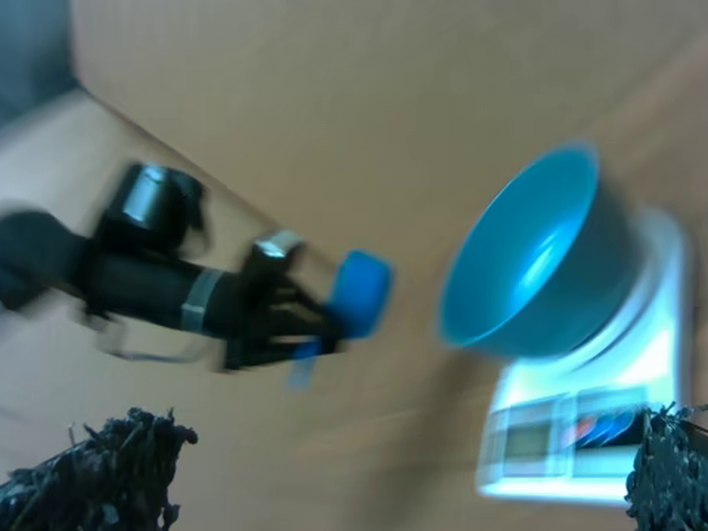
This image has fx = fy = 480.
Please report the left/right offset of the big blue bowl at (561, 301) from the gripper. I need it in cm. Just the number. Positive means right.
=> 8.8
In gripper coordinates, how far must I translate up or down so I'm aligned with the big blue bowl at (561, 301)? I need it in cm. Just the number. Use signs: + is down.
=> 6.8
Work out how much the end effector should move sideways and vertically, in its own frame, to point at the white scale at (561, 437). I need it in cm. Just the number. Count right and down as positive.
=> (9.4, 15.6)
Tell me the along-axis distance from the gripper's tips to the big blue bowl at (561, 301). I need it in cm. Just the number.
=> 17.9
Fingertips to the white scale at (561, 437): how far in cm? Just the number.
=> 24.3
